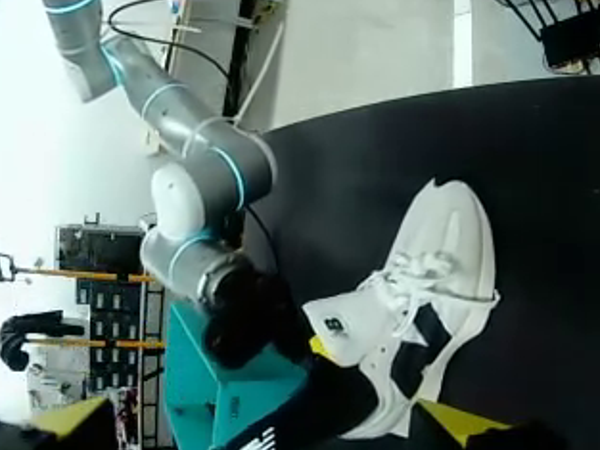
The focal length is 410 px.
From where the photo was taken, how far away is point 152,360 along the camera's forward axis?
3044 millimetres

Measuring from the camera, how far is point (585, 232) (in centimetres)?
26.9

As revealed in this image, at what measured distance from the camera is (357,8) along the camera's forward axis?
75.49 inches

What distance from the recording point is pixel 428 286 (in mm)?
338

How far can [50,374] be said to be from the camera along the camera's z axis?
111.40 inches

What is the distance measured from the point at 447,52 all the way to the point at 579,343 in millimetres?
1381

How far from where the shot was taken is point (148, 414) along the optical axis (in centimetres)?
321.9

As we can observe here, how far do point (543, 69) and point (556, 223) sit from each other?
92.9 centimetres

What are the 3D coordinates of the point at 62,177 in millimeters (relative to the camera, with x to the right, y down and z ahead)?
(-1824, -413, 2735)

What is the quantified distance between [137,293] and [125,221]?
632 millimetres

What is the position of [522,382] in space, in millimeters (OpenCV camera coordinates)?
(202, 132, 301)

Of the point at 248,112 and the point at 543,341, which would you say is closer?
the point at 543,341

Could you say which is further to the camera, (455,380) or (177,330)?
(177,330)

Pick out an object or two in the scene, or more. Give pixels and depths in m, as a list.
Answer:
- shoe [428,274]: 0.337 m

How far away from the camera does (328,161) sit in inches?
25.08

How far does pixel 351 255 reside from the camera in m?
0.56

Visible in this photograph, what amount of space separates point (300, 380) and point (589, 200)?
47.9cm

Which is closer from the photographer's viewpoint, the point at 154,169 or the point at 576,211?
the point at 576,211
